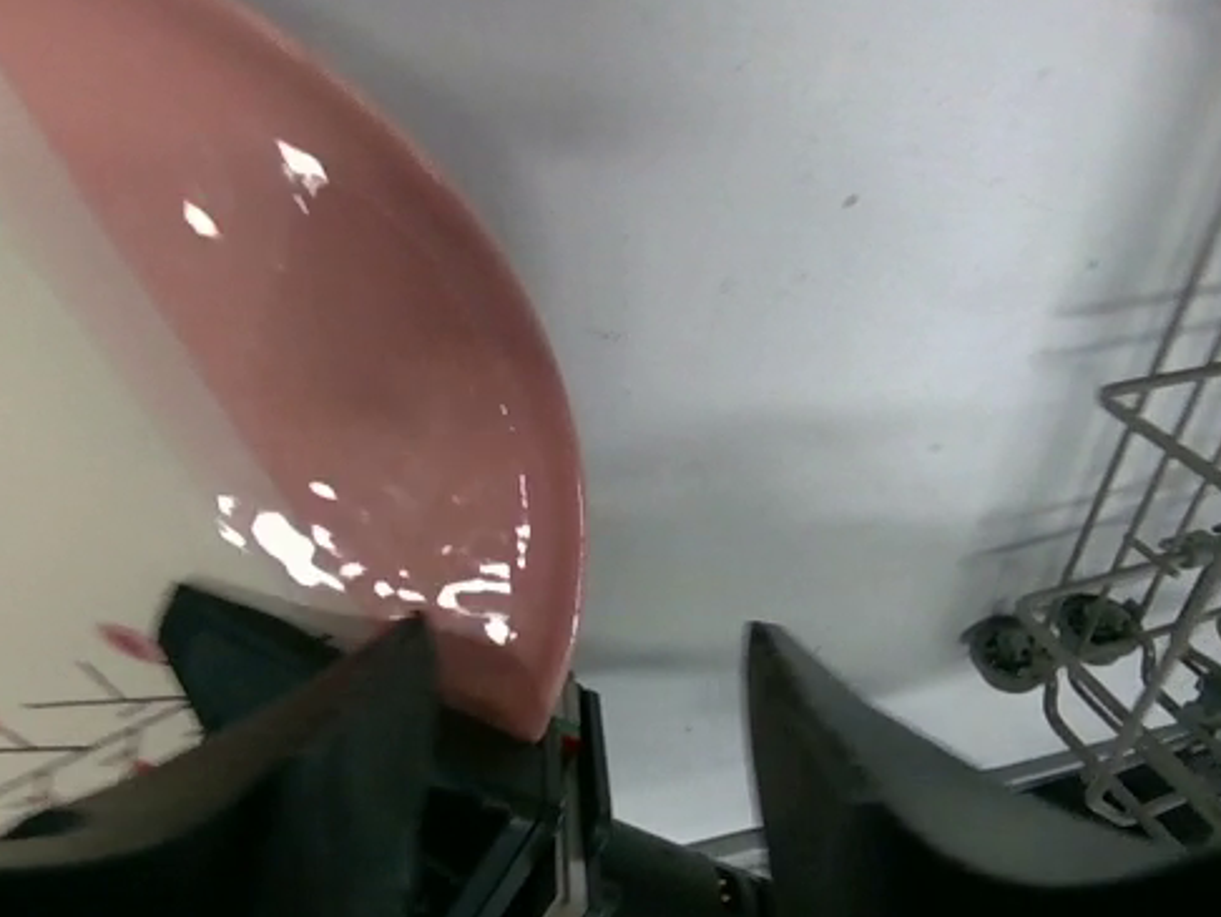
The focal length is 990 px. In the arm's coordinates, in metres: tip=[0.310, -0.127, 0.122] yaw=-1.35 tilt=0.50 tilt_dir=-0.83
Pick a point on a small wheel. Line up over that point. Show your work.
Small wheel: pixel (1013, 664)
Spot straight below the gripper: (401, 331)
Offset right in the picture ≈ 0.222 m
Offset up in the picture ≈ -0.180 m
Picture right, in the arm's axes = (cos(yaw), sin(yaw)) = (cos(-1.35), sin(-1.35)) = (0.219, -0.976)
Picture up, in the arm's axes = (-sin(yaw), cos(yaw)) = (0.976, 0.219)
Move = offset right · picture right + offset up · picture up = 0.222 · (0.219, -0.976) + (-0.180) · (0.976, 0.219) = (-0.127, -0.256) m
New position = tip + move = (0.310, -0.127) + (-0.127, -0.256) = (0.183, -0.383) m
Length of the move = √((-0.127)² + (-0.256)²) = 0.286 m
Lined up to begin with (within 0.02 m)? 0.286 ≥ 0.02, so no
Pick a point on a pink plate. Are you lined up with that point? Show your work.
Pink plate: pixel (8, 13)
Spot straight below the gripper: (401, 331)
Offset right in the picture ≈ -0.060 m
Offset up in the picture ≈ 0.073 m
Picture right, in the arm's axes = (cos(yaw), sin(yaw)) = (cos(-1.35), sin(-1.35)) = (0.219, -0.976)
Picture up, in the arm's axes = (-sin(yaw), cos(yaw)) = (0.976, 0.219)
Move = offset right · picture right + offset up · picture up = -0.060 · (0.219, -0.976) + 0.073 · (0.976, 0.219) = (0.058, 0.075) m
New position = tip + move = (0.310, -0.127) + (0.058, 0.075) = (0.368, -0.052) m
Length of the move = √(0.058² + 0.075²) = 0.095 m
Lined up (within 0.02 m)? 0.095 ≥ 0.02, so no
